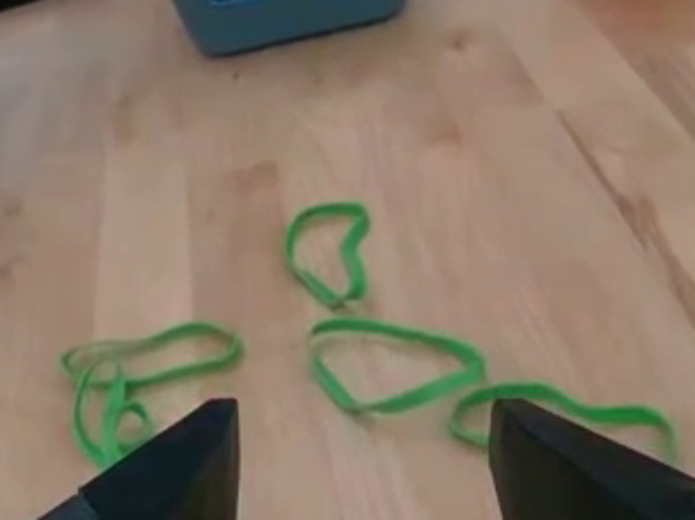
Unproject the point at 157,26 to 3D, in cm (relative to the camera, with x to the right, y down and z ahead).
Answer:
(-13.2, -16.1, 51.7)

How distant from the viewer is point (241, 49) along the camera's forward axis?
465mm

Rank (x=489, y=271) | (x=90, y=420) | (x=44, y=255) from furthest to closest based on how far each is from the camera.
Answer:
(x=44, y=255), (x=489, y=271), (x=90, y=420)

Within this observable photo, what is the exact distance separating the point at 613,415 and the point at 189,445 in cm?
20.4

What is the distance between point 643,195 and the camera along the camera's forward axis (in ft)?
1.069

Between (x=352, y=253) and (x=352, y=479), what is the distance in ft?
0.361

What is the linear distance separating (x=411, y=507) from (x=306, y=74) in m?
0.277

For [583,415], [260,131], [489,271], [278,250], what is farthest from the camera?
[260,131]

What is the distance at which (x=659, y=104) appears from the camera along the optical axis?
0.367 m

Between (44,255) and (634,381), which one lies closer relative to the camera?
(634,381)

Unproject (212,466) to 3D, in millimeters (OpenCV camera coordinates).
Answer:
(-15, 23, 82)

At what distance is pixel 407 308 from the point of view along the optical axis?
304 millimetres

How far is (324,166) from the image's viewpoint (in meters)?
0.378

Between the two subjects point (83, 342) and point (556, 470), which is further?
point (83, 342)

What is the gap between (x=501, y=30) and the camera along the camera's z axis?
43.4cm

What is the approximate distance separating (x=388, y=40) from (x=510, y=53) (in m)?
0.074

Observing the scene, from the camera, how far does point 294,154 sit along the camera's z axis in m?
0.388

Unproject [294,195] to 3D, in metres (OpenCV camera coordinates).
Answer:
(-0.026, -0.031, 0.366)

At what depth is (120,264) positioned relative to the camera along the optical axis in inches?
13.87

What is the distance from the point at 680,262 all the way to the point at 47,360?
26.6cm

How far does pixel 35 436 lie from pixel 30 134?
0.749 feet

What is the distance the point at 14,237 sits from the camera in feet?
1.255

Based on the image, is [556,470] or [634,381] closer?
[556,470]
